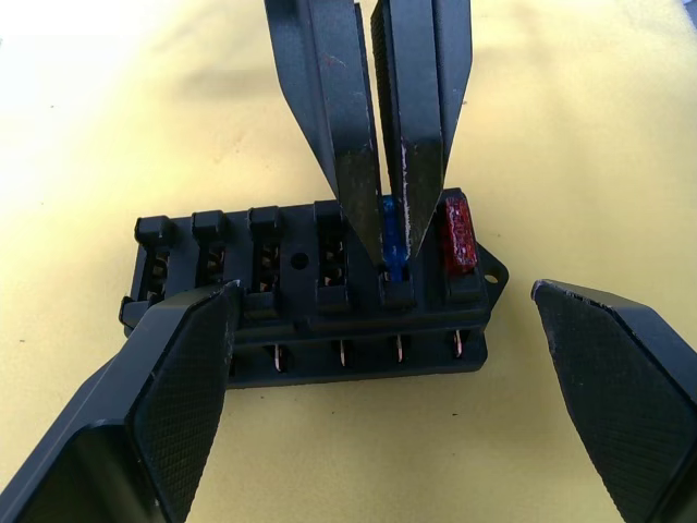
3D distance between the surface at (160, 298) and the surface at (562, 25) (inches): 7
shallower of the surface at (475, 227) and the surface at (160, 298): surface at (160, 298)
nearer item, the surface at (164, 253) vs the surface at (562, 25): surface at (164, 253)
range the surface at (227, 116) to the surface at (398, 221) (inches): 4
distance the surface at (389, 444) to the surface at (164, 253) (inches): 3
